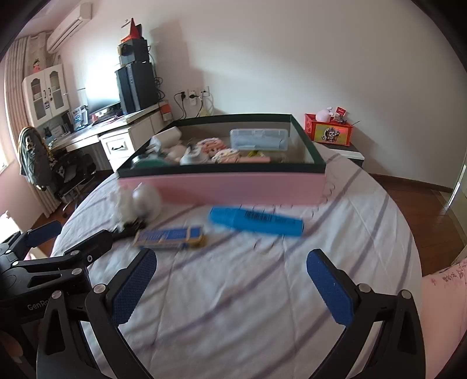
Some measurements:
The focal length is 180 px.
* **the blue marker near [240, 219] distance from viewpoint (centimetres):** 18.7
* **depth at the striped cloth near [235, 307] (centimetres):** 12.7
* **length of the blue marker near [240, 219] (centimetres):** 10.3
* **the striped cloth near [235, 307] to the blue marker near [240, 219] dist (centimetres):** 9.0
